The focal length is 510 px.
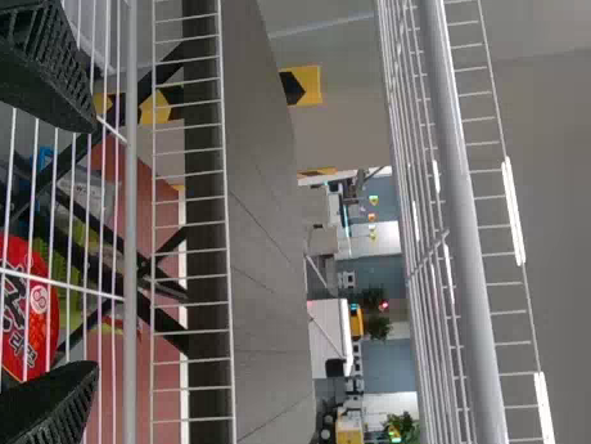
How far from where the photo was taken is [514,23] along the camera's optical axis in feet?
5.259

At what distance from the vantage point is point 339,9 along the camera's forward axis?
1.726 m

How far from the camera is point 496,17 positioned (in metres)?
1.619

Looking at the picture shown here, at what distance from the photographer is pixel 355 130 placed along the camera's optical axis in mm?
1966

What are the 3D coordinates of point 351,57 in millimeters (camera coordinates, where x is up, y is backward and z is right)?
(534, -1667, 182)

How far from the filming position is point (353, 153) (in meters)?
2.167

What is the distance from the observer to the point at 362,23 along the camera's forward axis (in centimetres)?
169.1

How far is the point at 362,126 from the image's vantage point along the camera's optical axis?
1934mm

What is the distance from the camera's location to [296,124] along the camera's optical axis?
6.216 ft

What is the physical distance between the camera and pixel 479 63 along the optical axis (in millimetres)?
1590
